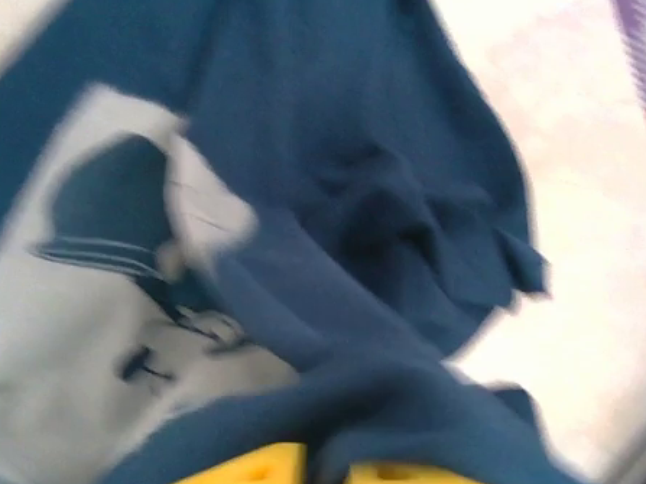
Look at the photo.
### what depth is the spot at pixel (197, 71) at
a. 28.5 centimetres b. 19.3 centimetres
a.

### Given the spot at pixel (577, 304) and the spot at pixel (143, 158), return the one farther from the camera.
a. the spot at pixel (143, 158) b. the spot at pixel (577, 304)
b.

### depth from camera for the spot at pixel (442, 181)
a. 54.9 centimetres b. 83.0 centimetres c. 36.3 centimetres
c.

